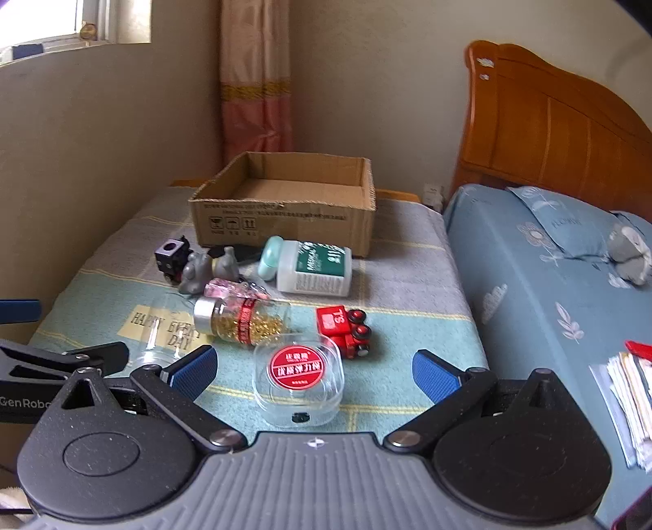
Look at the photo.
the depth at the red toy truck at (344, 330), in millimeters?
287

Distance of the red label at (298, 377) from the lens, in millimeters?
232

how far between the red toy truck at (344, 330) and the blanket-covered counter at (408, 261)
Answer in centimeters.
19.2

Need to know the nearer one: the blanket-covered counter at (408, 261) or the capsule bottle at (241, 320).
capsule bottle

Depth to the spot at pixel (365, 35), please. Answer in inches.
35.7

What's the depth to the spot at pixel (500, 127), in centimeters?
89.3

